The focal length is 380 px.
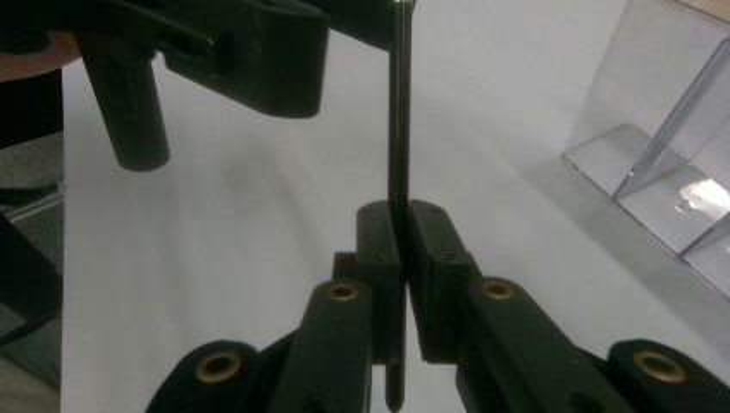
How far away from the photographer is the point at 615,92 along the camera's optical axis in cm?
18.0

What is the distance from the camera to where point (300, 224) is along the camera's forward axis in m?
0.223

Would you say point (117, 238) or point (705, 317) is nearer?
point (705, 317)

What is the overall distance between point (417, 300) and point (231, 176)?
7.96 inches

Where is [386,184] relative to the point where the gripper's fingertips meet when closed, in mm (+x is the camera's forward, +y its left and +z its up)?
(121, -5, 20)

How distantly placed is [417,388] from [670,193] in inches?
5.88

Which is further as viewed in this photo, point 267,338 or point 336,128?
point 336,128

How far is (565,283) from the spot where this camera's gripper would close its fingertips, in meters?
0.121

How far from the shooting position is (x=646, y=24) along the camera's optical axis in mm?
154

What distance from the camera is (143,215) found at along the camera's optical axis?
0.240 metres

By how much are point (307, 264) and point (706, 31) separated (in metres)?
0.197

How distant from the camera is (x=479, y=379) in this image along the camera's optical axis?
0.211 ft

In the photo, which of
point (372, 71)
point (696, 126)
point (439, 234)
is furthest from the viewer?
point (372, 71)

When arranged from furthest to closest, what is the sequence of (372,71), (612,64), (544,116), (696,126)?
(372,71) > (544,116) > (612,64) > (696,126)

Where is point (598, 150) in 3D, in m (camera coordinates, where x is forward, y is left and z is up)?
(0.204, -0.128, 0.031)

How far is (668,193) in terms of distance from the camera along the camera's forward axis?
0.176 meters

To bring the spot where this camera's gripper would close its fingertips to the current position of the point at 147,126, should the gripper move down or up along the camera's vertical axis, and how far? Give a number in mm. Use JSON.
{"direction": "up", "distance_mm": 42}

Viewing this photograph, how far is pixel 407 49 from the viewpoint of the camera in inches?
3.24

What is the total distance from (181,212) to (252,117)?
0.091 m

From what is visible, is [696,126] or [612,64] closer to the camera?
[696,126]

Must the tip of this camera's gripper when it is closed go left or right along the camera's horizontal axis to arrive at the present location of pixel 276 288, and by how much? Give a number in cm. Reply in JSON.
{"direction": "left", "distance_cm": 5.6}

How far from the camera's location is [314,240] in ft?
0.708

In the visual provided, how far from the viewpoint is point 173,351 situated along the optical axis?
0.186m

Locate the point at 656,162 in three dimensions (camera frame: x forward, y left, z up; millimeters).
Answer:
(174, -137, 20)

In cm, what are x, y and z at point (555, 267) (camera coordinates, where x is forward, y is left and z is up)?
(19.0, -9.7, -3.1)

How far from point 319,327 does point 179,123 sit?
28.2 cm

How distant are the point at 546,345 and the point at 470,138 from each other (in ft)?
0.686
